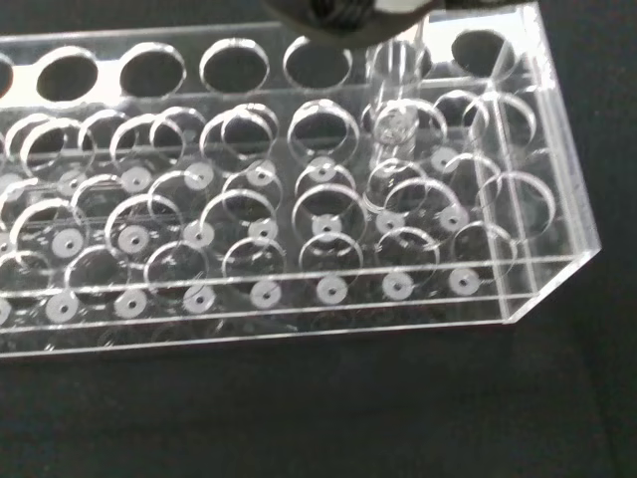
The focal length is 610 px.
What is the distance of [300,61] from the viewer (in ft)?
0.86

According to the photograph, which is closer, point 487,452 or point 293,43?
point 293,43

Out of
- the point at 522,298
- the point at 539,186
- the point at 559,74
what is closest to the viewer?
the point at 539,186

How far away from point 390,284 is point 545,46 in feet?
0.31

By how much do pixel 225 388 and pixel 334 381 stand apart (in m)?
0.04

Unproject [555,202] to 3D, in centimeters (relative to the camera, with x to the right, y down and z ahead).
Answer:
(6.2, -1.0, 16.3)

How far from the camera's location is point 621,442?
20.7cm

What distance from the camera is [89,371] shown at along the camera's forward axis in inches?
8.52

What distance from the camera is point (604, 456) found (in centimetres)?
20.5

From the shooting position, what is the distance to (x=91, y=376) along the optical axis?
0.22 m

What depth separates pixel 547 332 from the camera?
22.1 cm

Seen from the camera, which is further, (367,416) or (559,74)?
(559,74)

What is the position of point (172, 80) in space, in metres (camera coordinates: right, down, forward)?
(-0.063, -0.067, 0.258)

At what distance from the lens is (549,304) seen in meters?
0.23

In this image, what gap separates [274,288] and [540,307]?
0.10 meters

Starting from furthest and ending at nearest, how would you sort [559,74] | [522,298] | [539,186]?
[559,74] > [522,298] > [539,186]

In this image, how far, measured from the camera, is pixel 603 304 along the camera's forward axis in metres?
0.23

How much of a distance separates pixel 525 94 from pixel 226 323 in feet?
0.41

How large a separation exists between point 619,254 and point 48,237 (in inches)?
8.48

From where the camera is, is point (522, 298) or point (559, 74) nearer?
point (522, 298)

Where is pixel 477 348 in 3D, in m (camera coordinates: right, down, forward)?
(0.056, 0.039, 0.219)

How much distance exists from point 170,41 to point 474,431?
0.16m

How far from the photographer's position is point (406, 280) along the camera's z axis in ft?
0.72
